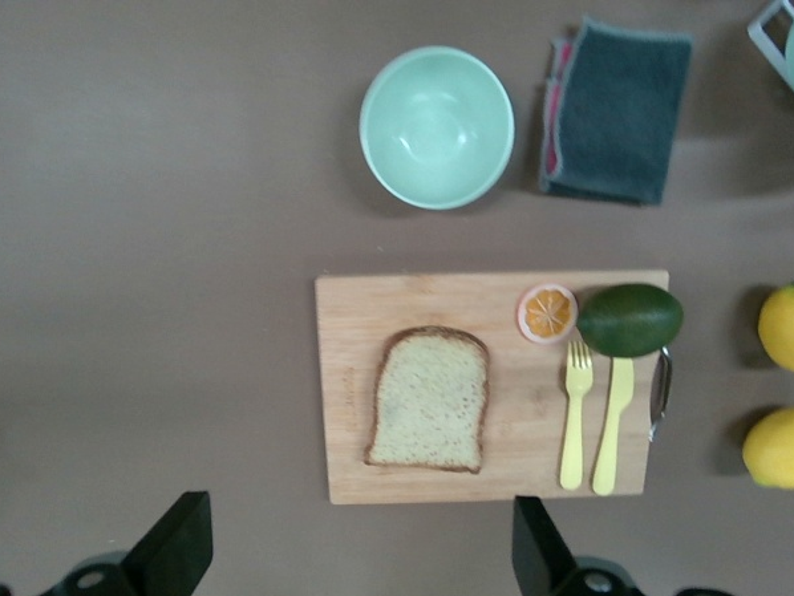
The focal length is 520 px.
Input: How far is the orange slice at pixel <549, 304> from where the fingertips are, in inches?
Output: 14.0 in.
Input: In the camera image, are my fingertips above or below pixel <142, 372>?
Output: Below.
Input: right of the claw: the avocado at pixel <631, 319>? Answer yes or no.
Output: Yes.
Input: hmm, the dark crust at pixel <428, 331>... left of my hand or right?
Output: Right.
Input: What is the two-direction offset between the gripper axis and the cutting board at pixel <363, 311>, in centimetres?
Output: 2.1 cm left / 3.2 cm up.
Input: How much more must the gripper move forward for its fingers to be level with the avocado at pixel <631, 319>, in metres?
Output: 0.265 m.
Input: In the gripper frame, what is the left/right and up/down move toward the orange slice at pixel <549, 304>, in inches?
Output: 6.0 in right / 1.5 in up.
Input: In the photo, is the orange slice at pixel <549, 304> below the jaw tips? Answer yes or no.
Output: No.
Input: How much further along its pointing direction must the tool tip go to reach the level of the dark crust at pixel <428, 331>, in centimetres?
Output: 32.3 cm.
